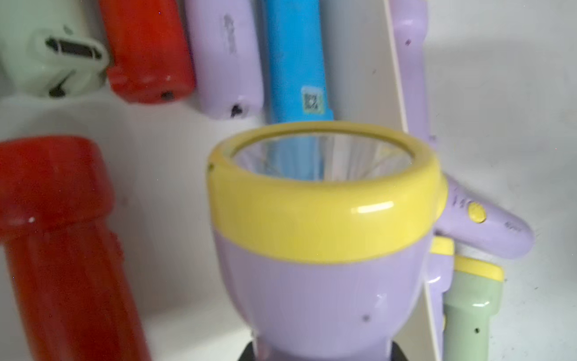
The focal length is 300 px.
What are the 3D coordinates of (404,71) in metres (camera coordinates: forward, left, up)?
(0.207, -0.084, 0.073)

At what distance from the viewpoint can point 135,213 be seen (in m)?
0.169

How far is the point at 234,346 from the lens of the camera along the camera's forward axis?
6.83 inches

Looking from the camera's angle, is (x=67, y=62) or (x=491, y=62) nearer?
(x=67, y=62)

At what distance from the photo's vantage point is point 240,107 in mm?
167

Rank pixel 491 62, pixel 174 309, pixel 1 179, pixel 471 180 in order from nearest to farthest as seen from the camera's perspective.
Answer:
1. pixel 1 179
2. pixel 174 309
3. pixel 471 180
4. pixel 491 62

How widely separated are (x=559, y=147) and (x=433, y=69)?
195 millimetres

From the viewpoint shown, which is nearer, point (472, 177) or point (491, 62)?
point (472, 177)

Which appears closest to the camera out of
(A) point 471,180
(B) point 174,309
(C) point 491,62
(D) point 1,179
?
(D) point 1,179

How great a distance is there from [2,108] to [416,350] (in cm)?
22.5

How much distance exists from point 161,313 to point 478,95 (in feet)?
1.031

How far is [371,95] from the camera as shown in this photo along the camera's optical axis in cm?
16.4

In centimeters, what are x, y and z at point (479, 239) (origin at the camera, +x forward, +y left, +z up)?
(20.7, -14.2, -4.1)

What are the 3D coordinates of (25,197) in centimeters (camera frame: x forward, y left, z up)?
(12.2, 9.6, -0.6)

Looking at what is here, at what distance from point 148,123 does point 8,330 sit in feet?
0.352

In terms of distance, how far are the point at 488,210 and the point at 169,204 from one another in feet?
0.708

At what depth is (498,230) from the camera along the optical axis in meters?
0.207

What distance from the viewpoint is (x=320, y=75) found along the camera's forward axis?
0.600 ft

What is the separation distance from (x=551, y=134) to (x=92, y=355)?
436mm

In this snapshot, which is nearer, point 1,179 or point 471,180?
point 1,179

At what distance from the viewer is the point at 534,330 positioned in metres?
0.254

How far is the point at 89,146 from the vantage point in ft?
0.459

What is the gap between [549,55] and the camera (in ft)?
1.098
